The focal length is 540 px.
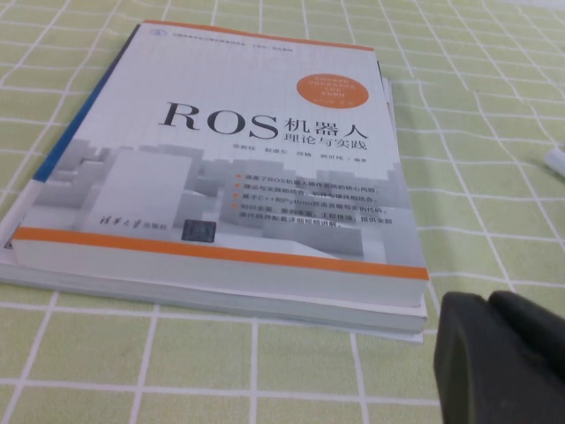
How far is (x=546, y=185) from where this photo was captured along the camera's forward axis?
370 mm

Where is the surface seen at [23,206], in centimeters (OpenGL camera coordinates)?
(-15.0, 0.6, -31.1)

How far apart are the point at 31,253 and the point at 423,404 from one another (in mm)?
201

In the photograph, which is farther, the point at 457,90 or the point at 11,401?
the point at 457,90

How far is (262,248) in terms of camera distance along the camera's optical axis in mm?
265

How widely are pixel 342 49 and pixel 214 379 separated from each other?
0.998 ft

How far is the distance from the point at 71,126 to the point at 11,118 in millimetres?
86

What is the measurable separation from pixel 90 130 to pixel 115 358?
0.151 metres

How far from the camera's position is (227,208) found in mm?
287

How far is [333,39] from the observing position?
1.795 ft

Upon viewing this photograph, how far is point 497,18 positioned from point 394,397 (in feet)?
1.737

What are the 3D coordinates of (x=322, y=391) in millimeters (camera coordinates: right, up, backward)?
(17, -80, -246)

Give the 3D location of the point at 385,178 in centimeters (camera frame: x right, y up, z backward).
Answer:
(5.9, 2.3, -31.6)

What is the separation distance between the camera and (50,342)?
0.859 feet

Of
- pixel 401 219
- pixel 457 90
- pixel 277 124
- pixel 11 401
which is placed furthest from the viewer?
pixel 457 90

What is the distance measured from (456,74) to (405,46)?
72 millimetres

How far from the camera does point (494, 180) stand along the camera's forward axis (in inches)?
14.76

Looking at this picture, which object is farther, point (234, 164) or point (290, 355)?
point (234, 164)

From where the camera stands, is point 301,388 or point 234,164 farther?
point 234,164

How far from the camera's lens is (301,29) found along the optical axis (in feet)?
1.833

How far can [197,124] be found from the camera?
34.9 cm

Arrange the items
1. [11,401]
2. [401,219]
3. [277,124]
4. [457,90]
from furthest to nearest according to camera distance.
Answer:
[457,90] > [277,124] > [401,219] > [11,401]

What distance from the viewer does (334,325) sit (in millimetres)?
274
